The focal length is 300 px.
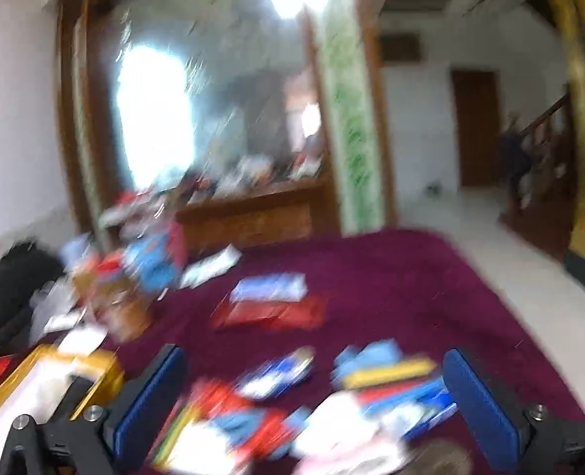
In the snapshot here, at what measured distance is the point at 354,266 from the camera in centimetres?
58.9

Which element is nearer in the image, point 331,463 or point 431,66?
point 331,463

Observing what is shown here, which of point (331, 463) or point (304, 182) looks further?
point (304, 182)

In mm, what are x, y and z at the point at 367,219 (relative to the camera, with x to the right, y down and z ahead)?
(366, -89, 1460)

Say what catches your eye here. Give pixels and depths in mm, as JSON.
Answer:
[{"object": "desk", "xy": [417, 281], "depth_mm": 478}, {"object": "tray", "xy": [86, 365], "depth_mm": 338}, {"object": "red flat packet", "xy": [274, 313], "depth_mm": 429}]

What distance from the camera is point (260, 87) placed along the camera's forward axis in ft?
4.310

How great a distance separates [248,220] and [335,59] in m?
0.854

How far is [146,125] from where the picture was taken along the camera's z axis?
1468 millimetres

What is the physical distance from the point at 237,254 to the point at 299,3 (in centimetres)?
124.8

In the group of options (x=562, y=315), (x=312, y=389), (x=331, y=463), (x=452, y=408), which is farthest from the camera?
(x=562, y=315)

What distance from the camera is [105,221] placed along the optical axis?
4.653 feet

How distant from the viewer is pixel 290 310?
1.418ft

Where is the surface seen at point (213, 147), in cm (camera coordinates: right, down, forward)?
(-40.0, -45.1, 144.2)

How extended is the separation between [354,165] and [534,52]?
4.784 m

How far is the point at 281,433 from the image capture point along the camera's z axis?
8.17 inches

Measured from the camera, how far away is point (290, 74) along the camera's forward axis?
1.276 m

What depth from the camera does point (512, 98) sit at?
352.0 cm

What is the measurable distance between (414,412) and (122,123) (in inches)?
74.19
